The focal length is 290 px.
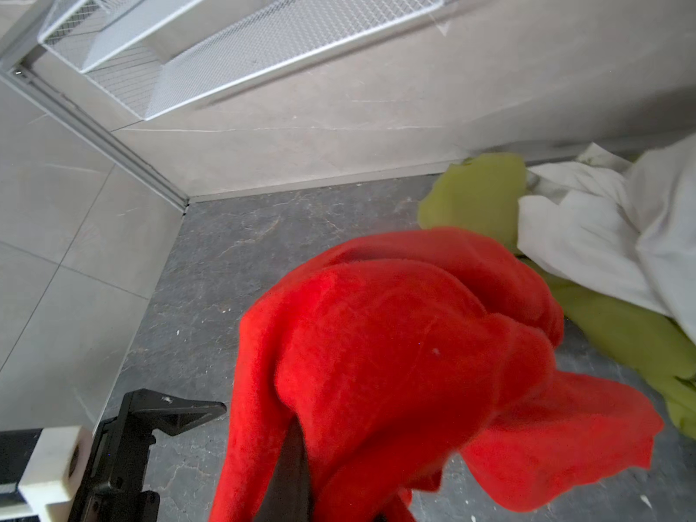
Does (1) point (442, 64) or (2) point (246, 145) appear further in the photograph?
(2) point (246, 145)

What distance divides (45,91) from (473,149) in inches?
32.94

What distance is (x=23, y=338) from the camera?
21.36 inches

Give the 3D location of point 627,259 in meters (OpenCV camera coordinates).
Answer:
(0.252, -0.002, 0.292)

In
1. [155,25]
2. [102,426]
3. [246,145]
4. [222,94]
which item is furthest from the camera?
[246,145]

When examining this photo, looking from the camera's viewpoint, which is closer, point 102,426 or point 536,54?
point 102,426

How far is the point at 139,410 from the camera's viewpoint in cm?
23.3

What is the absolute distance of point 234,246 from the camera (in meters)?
0.646

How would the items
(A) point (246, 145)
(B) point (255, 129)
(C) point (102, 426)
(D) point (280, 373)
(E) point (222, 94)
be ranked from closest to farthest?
(D) point (280, 373) < (C) point (102, 426) < (E) point (222, 94) < (B) point (255, 129) < (A) point (246, 145)

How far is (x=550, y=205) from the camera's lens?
1.040ft

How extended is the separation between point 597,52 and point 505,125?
11.3cm

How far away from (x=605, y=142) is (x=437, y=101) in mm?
236

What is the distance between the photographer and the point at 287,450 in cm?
7.3

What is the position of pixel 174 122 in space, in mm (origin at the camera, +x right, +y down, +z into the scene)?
(-359, -267, 573)

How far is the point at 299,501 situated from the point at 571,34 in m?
0.476

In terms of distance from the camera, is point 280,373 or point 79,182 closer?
point 280,373

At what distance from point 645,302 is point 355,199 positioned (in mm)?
402

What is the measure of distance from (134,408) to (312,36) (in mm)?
365

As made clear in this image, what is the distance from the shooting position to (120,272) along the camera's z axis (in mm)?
702

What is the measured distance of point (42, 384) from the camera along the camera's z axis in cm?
57.3

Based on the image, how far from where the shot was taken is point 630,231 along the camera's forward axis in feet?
1.004

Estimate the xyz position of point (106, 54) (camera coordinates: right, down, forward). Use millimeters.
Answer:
(-288, -231, 323)

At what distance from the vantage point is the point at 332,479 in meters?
0.068
